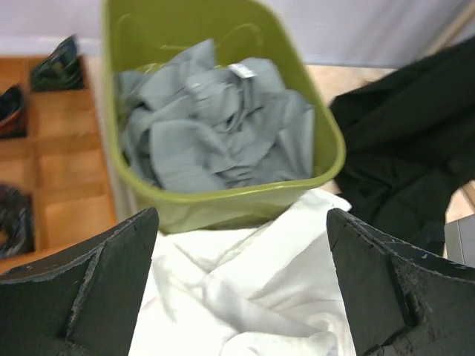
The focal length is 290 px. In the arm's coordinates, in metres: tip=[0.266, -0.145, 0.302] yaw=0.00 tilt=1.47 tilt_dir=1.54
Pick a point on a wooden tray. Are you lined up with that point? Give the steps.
Wooden tray: pixel (56, 165)
Going straight down, the gripper lands at: (196, 299)
Error right in the picture ~ -0.222 m
Error up in the picture ~ 0.189 m
Picture right, in the arm's axes = (cos(yaw), sin(yaw)) = (cos(0.00), sin(0.00)) = (1.000, 0.000)
Picture up, in the arm's axes = (-sin(yaw), cos(yaw)) = (0.000, 1.000)
Move = error right * picture right + error up * picture up = -0.222 * (1.000, 0.000) + 0.189 * (0.000, 1.000) = (-0.222, 0.189) m
Goal = tip + move = (0.266, -0.145) + (-0.222, 0.189) = (0.044, 0.044) m
Distance to move = sqrt((-0.222)**2 + 0.189**2) = 0.292 m
Lined up (within 0.02 m)? 0.292 >= 0.02, so no
